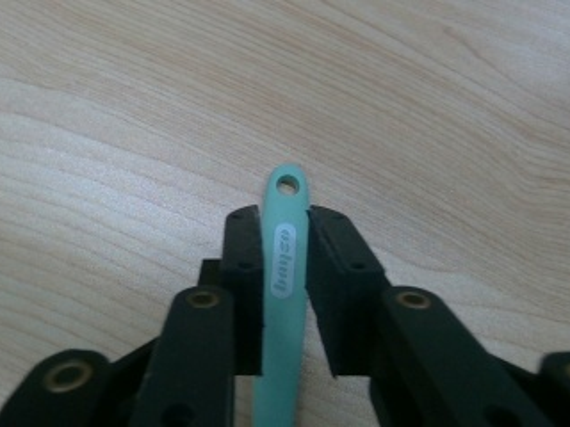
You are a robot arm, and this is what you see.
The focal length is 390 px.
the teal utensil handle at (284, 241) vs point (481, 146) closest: teal utensil handle at (284, 241)
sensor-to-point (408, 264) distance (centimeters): 14.3
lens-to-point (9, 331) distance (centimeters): 12.0
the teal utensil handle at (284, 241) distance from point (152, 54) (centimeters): 9.9
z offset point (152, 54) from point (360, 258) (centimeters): 7.0
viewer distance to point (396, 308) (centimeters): 7.1
